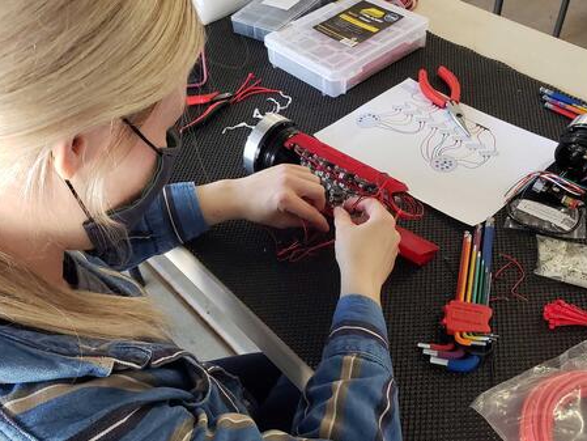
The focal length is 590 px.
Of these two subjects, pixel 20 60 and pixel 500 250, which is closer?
pixel 20 60

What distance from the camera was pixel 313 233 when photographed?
77cm

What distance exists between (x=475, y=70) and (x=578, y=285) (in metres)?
0.44

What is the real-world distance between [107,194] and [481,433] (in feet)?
1.36

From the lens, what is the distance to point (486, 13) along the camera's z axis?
113 cm

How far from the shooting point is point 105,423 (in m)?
0.44

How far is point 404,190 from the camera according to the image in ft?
2.51

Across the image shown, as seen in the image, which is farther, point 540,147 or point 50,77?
point 540,147

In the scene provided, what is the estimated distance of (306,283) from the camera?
72cm

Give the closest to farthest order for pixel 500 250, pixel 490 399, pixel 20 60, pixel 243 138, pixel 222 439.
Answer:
pixel 20 60
pixel 222 439
pixel 490 399
pixel 500 250
pixel 243 138

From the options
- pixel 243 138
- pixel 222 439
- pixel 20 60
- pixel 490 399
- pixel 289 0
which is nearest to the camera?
pixel 20 60

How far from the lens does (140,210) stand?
1.90ft

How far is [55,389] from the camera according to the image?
43 centimetres

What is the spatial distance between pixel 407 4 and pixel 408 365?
774 millimetres

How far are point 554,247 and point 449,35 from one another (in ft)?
1.69

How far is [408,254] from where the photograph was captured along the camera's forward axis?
72 cm

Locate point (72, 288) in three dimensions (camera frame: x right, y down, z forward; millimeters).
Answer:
(-232, 72, 620)

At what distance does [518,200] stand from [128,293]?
0.50m

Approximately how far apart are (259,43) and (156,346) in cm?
71

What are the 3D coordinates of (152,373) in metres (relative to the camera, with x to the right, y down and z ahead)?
(-0.12, 0.13, 0.52)

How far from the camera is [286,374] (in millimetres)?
666

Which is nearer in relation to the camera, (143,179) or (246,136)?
(143,179)

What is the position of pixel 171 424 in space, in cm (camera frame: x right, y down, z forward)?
(-10, 17, 49)
